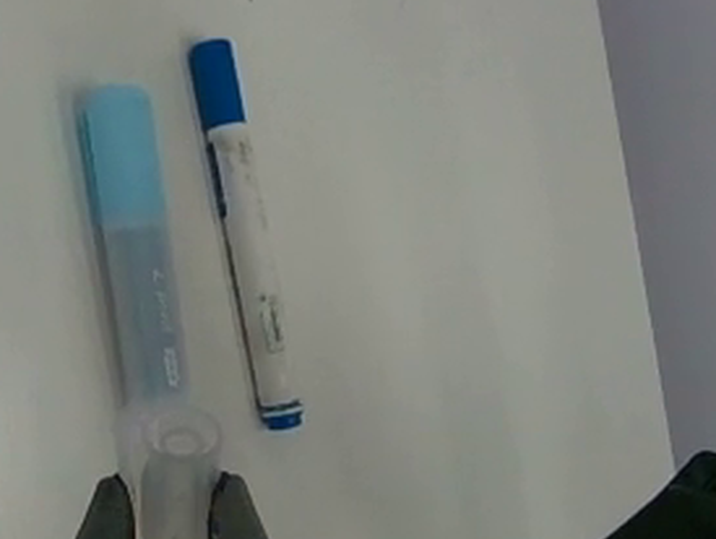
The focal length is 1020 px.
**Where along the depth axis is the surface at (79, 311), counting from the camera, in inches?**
12.2

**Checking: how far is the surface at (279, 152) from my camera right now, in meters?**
0.416

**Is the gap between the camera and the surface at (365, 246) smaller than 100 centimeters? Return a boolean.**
true

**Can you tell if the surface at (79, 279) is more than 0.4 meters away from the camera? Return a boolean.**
false

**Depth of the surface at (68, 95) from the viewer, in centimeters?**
32.4

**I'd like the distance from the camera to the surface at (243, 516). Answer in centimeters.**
12.3

